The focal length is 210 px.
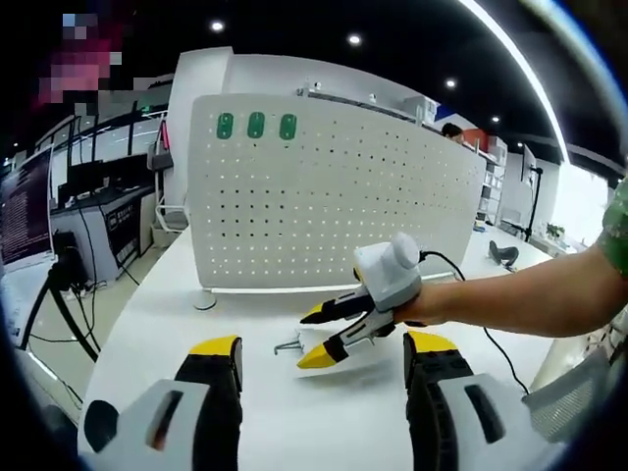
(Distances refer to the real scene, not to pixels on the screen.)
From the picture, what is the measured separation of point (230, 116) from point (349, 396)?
0.443m

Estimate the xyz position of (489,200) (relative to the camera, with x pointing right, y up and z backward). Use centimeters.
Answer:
(355.8, 82.8, -320.7)

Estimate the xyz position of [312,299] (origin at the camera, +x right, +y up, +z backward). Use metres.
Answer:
(-0.014, -0.119, -0.403)

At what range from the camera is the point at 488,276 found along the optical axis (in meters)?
0.548

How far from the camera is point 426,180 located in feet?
1.306

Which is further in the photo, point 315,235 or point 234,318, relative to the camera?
point 315,235

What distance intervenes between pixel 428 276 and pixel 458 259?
134 millimetres

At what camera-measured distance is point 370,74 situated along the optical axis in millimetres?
2317

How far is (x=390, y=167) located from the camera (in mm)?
367

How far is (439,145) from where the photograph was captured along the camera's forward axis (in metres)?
0.373

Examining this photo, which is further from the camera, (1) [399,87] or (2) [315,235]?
(1) [399,87]

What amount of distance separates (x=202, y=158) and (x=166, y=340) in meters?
0.302

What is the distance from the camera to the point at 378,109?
211.3 centimetres

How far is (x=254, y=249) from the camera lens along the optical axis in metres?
0.366

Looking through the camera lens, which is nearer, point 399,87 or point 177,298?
point 177,298

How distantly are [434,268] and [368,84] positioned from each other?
120.34 inches

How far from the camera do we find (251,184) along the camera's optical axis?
0.321 m

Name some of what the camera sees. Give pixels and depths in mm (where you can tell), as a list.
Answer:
- white table [147,324]
- small hook [287,345]: 287 mm
- upright white pegboard [334,206]: 371 mm
